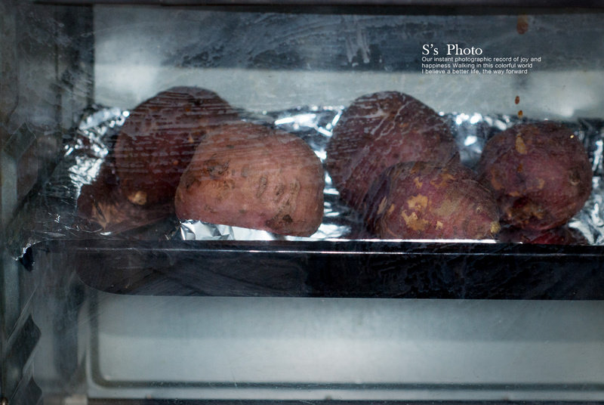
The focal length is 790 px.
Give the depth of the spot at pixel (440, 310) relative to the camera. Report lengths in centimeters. Roughly 45 cm.
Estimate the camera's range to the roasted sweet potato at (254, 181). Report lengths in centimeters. The depth is 45 cm.
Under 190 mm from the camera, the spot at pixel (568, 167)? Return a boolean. False
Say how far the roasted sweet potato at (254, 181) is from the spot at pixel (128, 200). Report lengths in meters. Somewhere around 0.08 m.
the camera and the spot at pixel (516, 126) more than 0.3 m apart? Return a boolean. True
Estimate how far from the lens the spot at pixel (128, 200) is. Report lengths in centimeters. 47 cm.
